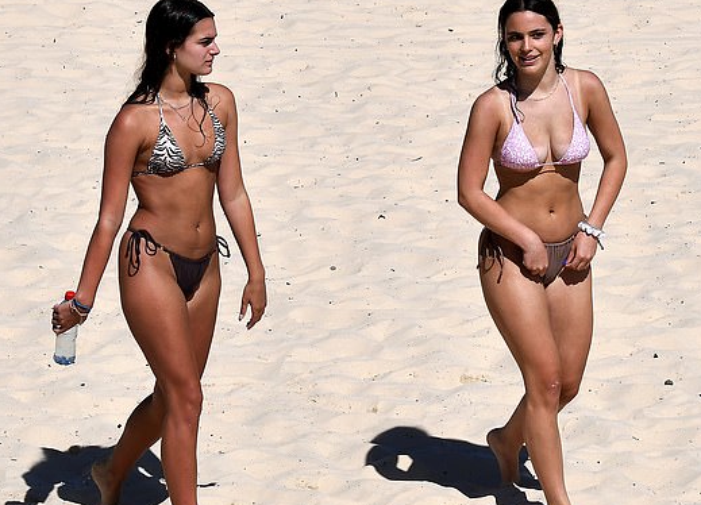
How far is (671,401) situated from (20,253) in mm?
4699

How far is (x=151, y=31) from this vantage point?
448 inches

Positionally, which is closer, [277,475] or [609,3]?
[277,475]

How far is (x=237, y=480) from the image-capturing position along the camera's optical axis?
1321cm

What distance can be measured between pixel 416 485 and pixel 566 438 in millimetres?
1076

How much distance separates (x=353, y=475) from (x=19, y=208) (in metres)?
6.11

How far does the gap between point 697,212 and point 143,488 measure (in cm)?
592

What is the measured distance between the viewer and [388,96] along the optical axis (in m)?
22.2

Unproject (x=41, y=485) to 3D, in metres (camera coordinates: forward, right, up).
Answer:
(13.16, -1.21, -0.91)

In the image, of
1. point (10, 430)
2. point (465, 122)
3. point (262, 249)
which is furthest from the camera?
point (465, 122)

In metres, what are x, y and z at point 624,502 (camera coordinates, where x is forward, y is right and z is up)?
(12.61, 1.03, -0.94)

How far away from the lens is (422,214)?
18849mm

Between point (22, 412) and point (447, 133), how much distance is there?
23.2 ft

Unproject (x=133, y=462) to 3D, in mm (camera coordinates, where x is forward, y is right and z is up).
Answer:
(12459, -806, -778)

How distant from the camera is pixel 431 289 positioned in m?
17.0

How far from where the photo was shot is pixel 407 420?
569 inches

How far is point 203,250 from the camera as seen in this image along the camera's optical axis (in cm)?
1167

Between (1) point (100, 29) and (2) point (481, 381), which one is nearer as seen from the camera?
(2) point (481, 381)

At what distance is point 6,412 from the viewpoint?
14.4 metres

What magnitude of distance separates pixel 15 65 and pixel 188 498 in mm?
11984

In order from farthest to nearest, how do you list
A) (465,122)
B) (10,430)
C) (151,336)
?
1. (465,122)
2. (10,430)
3. (151,336)

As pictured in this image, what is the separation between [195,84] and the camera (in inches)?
459

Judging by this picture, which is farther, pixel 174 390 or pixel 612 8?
pixel 612 8
